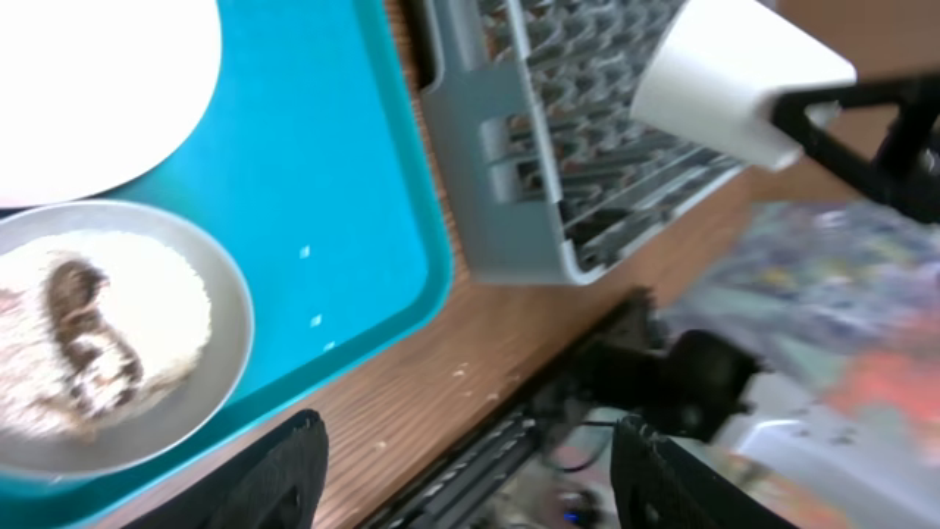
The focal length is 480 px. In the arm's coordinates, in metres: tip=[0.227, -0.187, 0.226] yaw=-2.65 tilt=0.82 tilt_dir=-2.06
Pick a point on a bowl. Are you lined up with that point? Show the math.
Bowl: at (56, 457)
Going straight down, the gripper lands at: (203, 314)
Gap right in the picture ≈ -0.062 m
Gap up in the picture ≈ -0.054 m
Picture right, in the arm's axes = (cos(yaw), sin(yaw)) = (cos(-2.65), sin(-2.65)) = (-0.882, -0.472)
Picture up, in the arm's axes = (-sin(yaw), cos(yaw)) = (0.472, -0.882)
Move = gap right * picture right + gap up * picture up = -0.062 * (-0.882, -0.472) + (-0.054) * (0.472, -0.882) = (0.029, 0.077) m
Goal = tip + move = (0.227, -0.187) + (0.029, 0.077) = (0.256, -0.110) m
Length of the move = sqrt(0.029^2 + 0.077^2) = 0.082 m
Lined up (within 0.02 m)? 0.082 >= 0.02, so no
